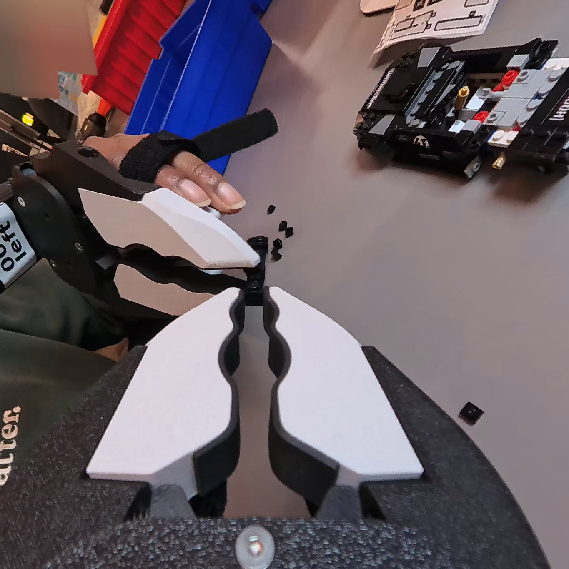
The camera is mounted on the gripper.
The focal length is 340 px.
From the lens, the surface at column 256, row 182 is about 41.5 cm away.
From the viewpoint of this photo, the surface at column 467, row 438 is 7.1 cm away.
The estimated depth of the surface at column 198, row 142 from the camera is 22.7 cm.
